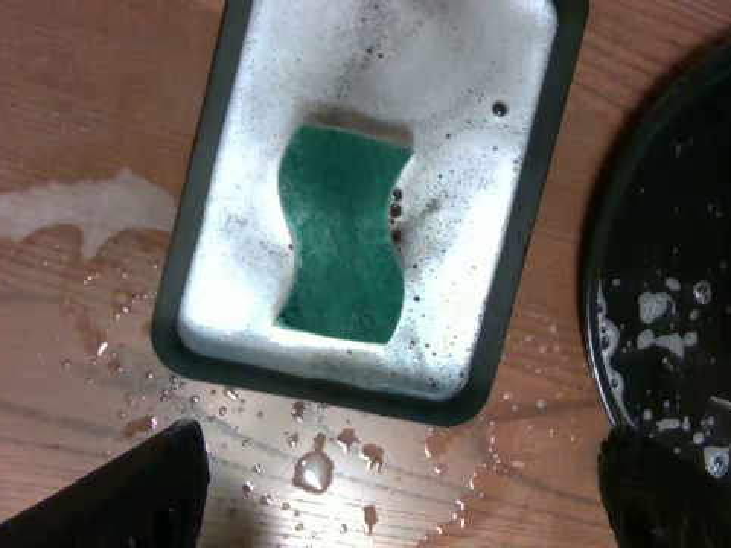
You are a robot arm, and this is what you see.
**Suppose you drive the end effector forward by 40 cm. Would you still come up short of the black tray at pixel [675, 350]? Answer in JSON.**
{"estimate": false}

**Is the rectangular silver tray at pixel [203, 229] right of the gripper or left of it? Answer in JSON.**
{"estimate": "left"}

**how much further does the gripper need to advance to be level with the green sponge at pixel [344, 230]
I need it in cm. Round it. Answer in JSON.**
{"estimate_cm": 18}

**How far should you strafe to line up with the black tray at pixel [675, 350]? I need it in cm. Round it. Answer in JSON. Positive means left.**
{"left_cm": -19}

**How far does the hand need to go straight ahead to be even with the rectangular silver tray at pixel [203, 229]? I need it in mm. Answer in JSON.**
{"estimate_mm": 188}

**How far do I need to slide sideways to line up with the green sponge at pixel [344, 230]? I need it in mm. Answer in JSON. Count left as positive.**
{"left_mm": 32}

